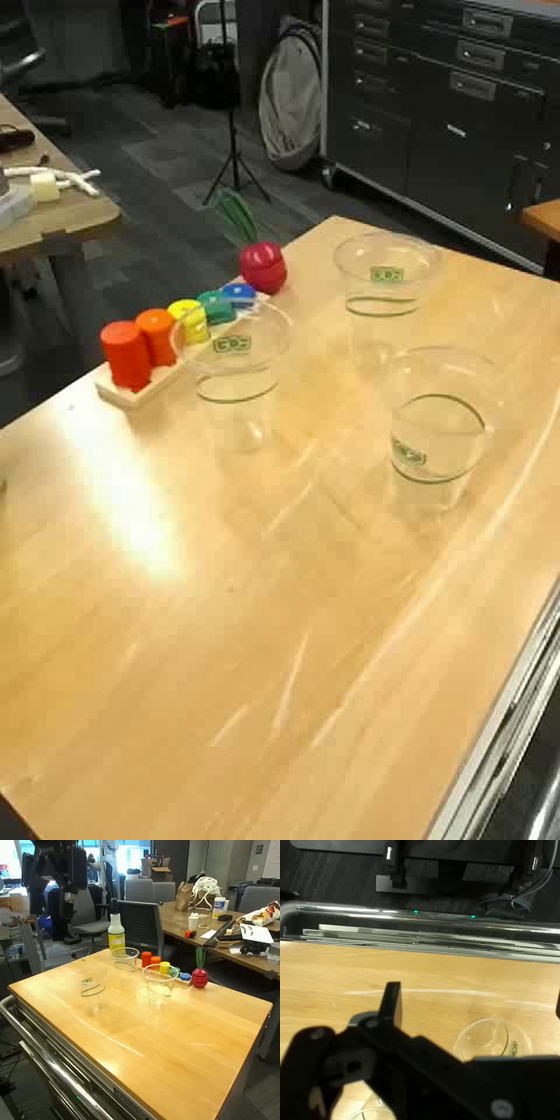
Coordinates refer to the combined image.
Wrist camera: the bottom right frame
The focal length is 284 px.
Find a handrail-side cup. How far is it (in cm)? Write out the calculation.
Pixel: (488, 1038)
Edge pixels: (456, 1040), (526, 1035)
Apparent size = √((526 - 456)² + (1040 - 1035)²) = 70 px
Real size ≈ 11.0 cm
Depth = focal length × real size / apparent size = 284 × 11.0 / 70 = 44.6 cm
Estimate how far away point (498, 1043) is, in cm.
44.9
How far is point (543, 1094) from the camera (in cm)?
8.1
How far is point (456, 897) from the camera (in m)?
1.181
